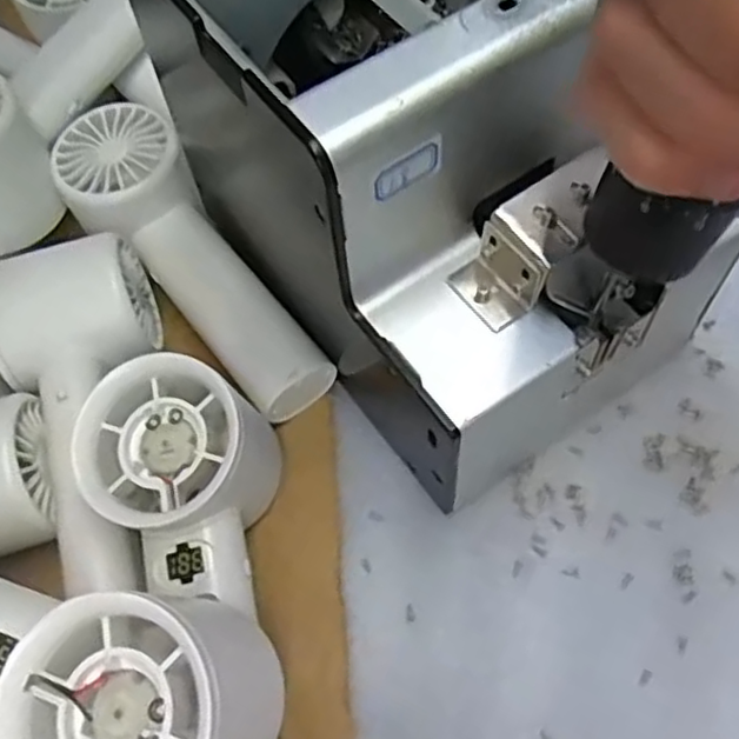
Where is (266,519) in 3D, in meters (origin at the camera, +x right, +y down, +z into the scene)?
(-0.038, 0.056, 0.289)

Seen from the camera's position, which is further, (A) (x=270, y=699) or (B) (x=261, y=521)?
(B) (x=261, y=521)

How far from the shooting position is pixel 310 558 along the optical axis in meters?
0.28

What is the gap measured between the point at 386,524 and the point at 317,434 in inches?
1.75

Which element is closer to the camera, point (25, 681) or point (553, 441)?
point (25, 681)

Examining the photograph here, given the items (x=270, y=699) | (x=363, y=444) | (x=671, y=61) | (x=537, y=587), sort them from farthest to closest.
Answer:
(x=363, y=444)
(x=537, y=587)
(x=270, y=699)
(x=671, y=61)

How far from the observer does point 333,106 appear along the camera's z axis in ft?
0.65

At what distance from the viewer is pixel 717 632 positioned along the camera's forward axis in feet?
0.87

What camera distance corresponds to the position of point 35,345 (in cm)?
29.7

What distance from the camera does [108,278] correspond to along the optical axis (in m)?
0.30

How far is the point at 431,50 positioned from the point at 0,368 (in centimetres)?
20.0

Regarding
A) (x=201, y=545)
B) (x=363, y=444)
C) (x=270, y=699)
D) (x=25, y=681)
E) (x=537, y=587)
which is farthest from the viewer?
(x=363, y=444)

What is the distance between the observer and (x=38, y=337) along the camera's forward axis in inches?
11.74

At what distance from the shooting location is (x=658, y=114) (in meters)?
0.16

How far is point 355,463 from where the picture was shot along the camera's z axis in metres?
0.30

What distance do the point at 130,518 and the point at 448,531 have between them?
0.376ft

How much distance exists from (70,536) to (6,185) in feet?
0.46

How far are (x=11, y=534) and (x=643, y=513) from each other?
8.89 inches

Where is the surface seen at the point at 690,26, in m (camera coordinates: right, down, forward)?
(0.058, -0.062, 0.141)

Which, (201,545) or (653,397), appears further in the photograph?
(653,397)

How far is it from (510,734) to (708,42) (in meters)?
0.21

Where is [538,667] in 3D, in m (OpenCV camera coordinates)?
(0.057, 0.102, 0.265)

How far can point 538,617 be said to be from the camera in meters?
0.27
